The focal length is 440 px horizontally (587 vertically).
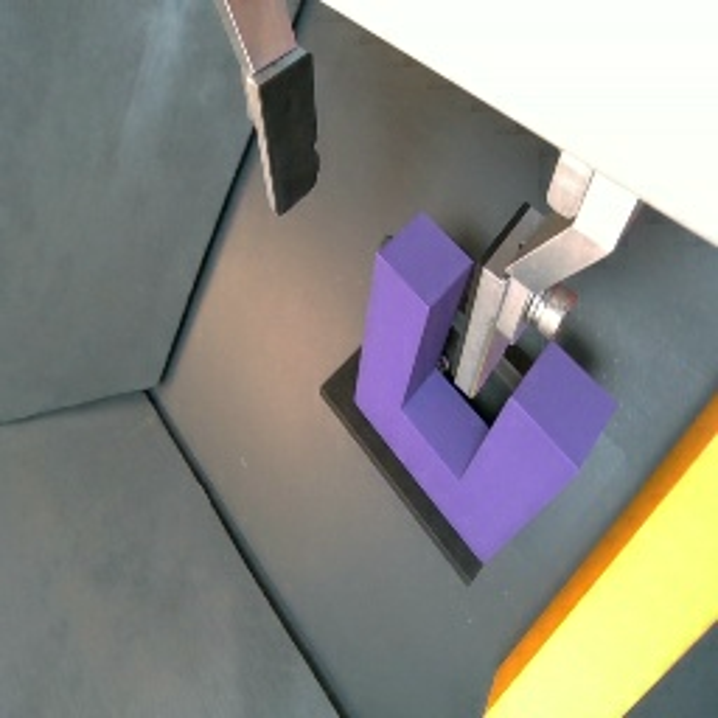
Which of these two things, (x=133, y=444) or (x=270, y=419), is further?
(x=133, y=444)

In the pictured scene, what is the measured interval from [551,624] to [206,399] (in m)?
0.284

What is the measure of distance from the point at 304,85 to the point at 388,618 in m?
0.259

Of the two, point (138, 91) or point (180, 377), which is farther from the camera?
point (180, 377)

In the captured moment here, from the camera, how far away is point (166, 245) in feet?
1.146

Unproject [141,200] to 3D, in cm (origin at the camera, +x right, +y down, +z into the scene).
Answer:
(-16.1, -9.1, 33.4)

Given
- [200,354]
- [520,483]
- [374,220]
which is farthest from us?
[200,354]

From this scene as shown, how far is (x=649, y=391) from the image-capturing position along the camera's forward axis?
0.218 meters

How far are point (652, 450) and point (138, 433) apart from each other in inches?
15.17

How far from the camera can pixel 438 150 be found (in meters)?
0.264

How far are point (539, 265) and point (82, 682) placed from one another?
376 millimetres

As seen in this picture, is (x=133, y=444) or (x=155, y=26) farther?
(x=133, y=444)

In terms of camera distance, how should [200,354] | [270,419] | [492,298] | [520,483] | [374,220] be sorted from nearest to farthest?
1. [492,298]
2. [520,483]
3. [374,220]
4. [270,419]
5. [200,354]

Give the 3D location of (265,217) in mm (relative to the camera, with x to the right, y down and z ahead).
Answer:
(-65, -81, 333)

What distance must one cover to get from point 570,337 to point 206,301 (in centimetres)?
27.7

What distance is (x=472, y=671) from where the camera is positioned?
0.272 m

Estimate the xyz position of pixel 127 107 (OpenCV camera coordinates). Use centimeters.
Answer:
(-16.0, -13.4, 31.0)

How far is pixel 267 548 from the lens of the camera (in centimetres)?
35.0

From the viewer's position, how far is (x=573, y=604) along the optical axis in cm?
21.0

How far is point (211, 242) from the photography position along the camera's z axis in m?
0.363

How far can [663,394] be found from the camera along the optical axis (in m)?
0.215

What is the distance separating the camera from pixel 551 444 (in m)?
0.156

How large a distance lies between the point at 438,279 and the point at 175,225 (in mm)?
245
